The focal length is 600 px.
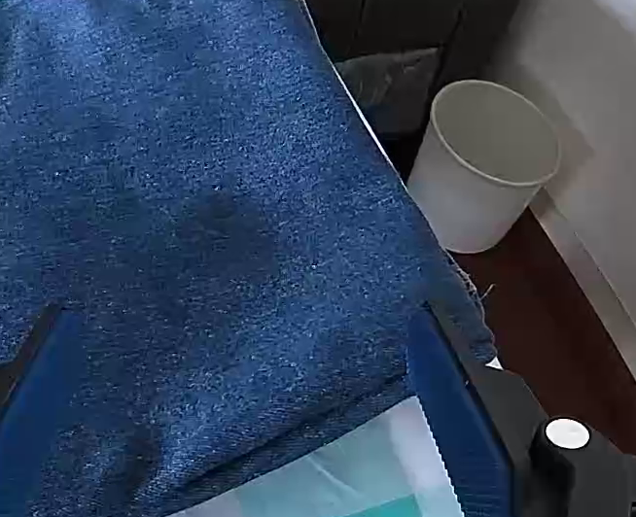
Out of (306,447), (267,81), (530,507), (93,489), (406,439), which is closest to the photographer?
(530,507)

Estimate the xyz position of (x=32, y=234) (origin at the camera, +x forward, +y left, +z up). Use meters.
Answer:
(0.197, 0.101, 0.006)

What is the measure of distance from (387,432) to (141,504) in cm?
8.9

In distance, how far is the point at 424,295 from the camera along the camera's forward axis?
0.646 ft

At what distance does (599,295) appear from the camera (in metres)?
0.993

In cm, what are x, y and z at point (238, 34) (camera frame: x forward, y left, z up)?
(23.8, 3.2, 9.4)

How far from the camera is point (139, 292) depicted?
19.0cm

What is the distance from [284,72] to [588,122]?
2.700 ft

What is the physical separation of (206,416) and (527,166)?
0.903 m

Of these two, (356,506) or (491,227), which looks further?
(491,227)

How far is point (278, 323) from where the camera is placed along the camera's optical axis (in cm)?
18.9

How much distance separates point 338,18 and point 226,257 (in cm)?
64.1

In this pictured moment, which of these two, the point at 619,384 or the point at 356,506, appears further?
the point at 619,384

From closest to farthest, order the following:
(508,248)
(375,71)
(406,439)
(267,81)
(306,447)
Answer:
(306,447) < (406,439) < (267,81) < (375,71) < (508,248)

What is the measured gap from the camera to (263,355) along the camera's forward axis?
0.594 feet

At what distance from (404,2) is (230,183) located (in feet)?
2.191

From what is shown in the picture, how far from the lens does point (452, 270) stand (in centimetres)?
20.5

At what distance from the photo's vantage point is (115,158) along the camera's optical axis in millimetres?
216

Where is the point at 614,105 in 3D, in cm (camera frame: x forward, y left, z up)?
(84.0, -47.1, 22.0)

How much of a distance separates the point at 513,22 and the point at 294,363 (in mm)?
969

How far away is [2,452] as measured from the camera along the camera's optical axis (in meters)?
0.075

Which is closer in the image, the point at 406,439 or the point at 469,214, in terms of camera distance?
the point at 406,439

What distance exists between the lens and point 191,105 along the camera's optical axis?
0.227 meters
